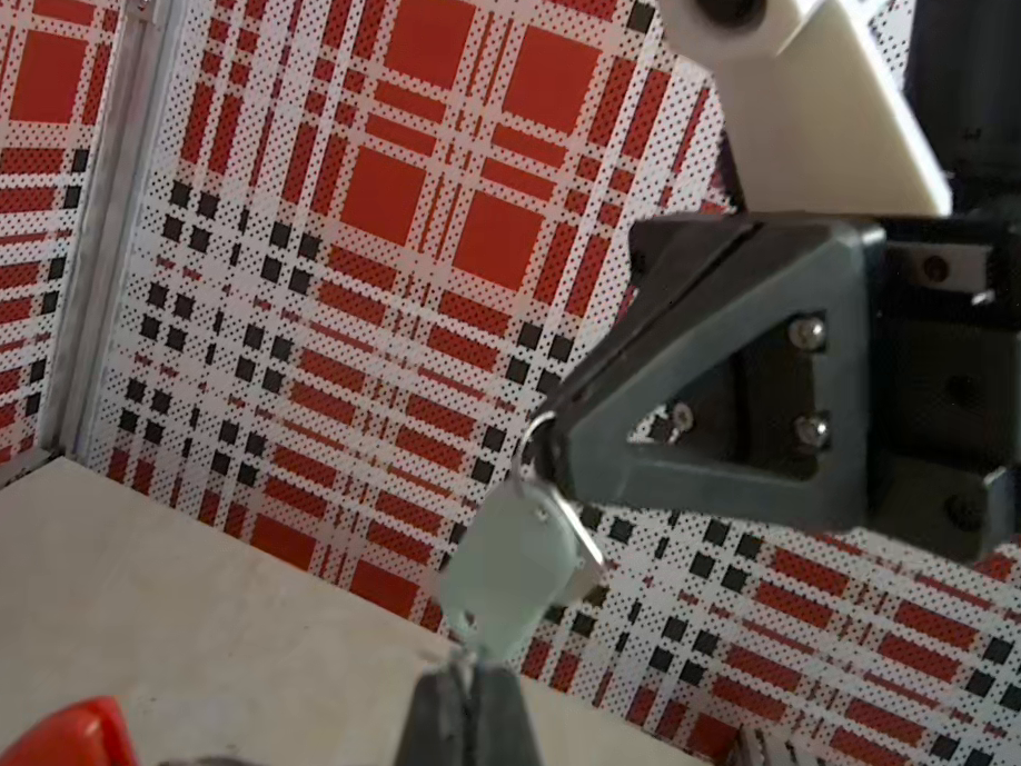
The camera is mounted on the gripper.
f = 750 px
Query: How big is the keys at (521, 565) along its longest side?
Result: Approximately 3.6 centimetres.
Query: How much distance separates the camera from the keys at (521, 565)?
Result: 14.6 centimetres, roughly.
